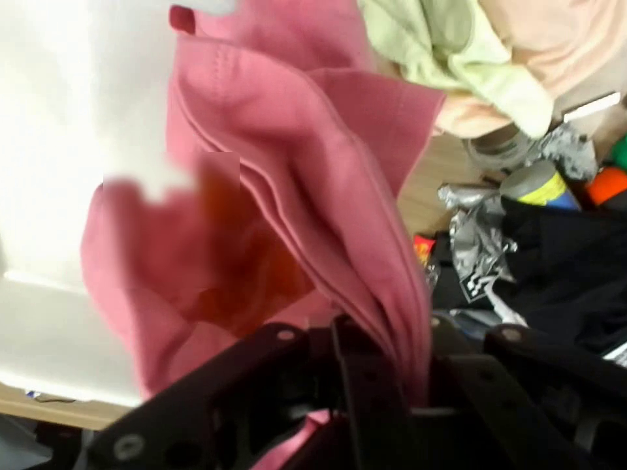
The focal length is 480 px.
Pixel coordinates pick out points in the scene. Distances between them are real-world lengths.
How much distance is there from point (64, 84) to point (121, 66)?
4.8cm

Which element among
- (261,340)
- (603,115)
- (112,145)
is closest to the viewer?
(261,340)

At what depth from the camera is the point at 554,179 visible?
2.070 ft

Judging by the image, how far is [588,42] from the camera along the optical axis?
532mm

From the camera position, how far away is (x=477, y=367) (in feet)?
0.340

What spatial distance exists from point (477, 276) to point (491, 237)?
0.223 feet

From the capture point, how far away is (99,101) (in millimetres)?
346

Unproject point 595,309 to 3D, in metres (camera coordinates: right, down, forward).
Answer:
(0.350, 0.093, 0.626)

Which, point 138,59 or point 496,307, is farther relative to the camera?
point 496,307

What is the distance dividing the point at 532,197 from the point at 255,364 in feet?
2.014

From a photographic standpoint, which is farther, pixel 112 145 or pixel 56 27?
pixel 112 145

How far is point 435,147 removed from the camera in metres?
0.656

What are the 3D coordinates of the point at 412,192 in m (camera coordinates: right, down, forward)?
(0.141, -0.061, 0.704)

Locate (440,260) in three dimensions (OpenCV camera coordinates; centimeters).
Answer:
(19.2, 4.0, 74.8)

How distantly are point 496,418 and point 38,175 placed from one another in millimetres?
407

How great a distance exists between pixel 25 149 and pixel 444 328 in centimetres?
37.4

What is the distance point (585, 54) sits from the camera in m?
0.545

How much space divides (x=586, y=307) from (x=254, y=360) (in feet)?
2.067

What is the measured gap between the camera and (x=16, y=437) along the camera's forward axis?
1691 millimetres

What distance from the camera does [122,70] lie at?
33.1 centimetres

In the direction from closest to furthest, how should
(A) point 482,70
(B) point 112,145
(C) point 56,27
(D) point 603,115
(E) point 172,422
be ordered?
(E) point 172,422 → (C) point 56,27 → (B) point 112,145 → (A) point 482,70 → (D) point 603,115

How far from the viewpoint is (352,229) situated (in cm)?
12.5

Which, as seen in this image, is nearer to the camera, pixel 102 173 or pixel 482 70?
pixel 102 173
